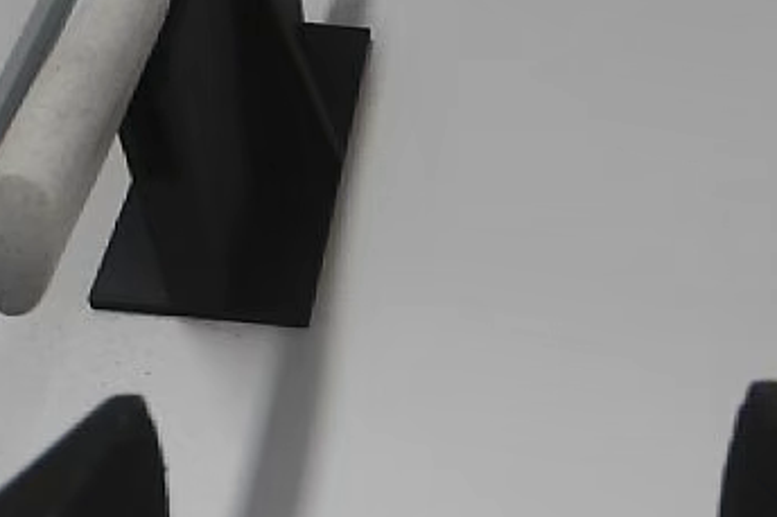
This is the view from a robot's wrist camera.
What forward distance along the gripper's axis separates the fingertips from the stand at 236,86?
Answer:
Approximately 26.4 centimetres.
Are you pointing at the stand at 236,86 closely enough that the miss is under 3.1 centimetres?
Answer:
No.
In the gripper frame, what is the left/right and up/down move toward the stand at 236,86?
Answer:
6.8 centimetres to the left, 3.2 centimetres down.
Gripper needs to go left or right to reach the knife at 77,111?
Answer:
Left.
